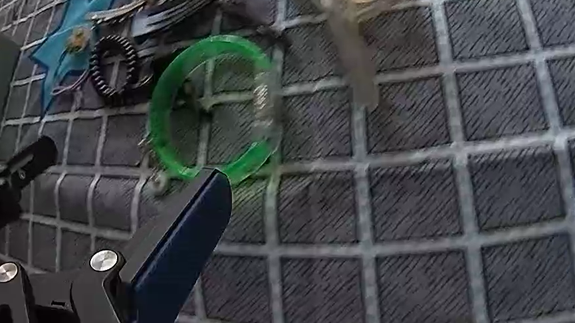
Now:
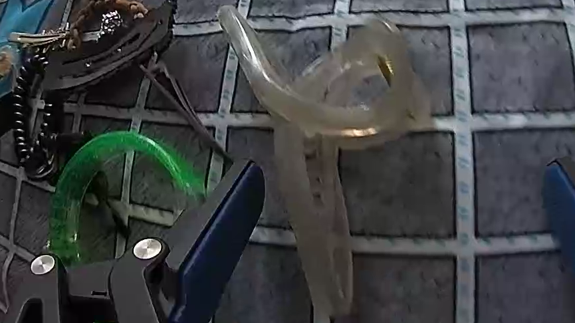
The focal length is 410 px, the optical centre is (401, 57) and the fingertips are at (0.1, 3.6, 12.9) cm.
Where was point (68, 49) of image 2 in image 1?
[148, 10]
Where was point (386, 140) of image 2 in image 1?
[387, 8]
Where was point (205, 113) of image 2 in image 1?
[266, 25]
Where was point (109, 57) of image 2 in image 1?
[188, 4]
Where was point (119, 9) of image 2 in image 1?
out of view
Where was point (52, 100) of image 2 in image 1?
[136, 48]
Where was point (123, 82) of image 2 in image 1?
[198, 21]
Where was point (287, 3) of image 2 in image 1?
out of view
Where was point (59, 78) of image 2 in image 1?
[147, 27]
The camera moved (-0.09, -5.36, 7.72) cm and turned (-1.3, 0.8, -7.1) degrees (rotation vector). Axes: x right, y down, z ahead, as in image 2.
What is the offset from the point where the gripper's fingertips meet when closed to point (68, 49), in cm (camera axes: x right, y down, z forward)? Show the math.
Same point in image 1: (148, 10)
Lens distortion: too large to triangulate
Depth by eye ≈ 14.9 cm
Right of the camera ≈ -16.0 cm
Down from the camera ≈ -0.4 cm
Offset = (right, down, depth) - fingertips = (-16.0, -0.4, 14.9) - (0.1, 3.6, 12.9) = (-16.1, -4.0, 2.0) cm
Would the fingertips close on that exact spot? no
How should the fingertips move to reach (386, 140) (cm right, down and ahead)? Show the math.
Same point in image 1: (387, 8)
Lens distortion: small
Corrected for the turn = (387, 8) rotated by (1.3, -0.8, 7.1) degrees = (388, -3)
Parallax in y = -3 - 140 = -143 px
Pixels from centre = -3 - 57 = -60 px
Depth = (focal length * move down - pixels from centre * move ahead) / parallax = (410 * (-5.36) - (-60) * 7.72) / (-143) = (-2197.6 - (-463.2)) / (-143) = -1734.4 / (-143) = 12.1 cm
Right of the camera = (x - centre x) * depth / focal length = (386 - 401) * 12.1 / 410 = -0.4 cm
Down from the camera = (y - centre y) * depth / focal length = (140 - 57) * 12.1 / 410 = 2.4 cm
Offset = (right, down, depth) - fingertips = (-0.4, 2.4, 12.1) - (0.1, 3.6, 12.9) = (-0.5, -1.2, -0.8) cm
Would the fingertips close on that exact spot? maybe
